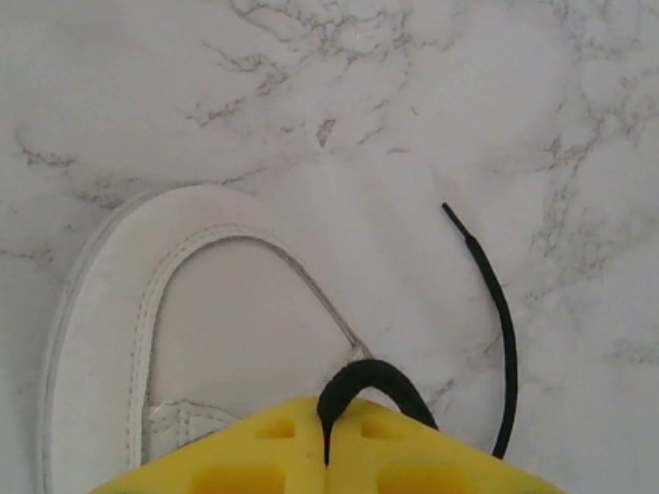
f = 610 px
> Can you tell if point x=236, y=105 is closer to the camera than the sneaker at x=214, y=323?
no
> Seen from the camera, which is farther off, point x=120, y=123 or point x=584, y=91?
point x=584, y=91
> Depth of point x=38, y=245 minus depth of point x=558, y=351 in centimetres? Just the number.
-8.3
